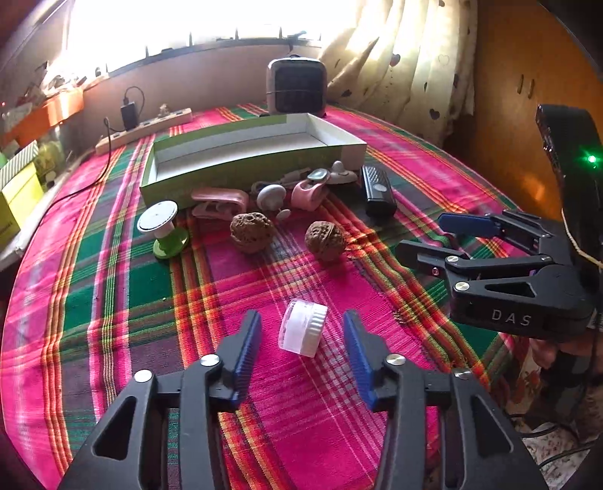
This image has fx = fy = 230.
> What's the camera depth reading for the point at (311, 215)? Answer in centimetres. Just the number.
19.4
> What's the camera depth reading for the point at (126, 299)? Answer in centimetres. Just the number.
12.9
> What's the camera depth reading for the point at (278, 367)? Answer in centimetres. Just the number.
11.0
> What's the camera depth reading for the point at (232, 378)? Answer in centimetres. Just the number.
6.8
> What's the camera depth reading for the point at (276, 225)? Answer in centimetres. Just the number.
18.4
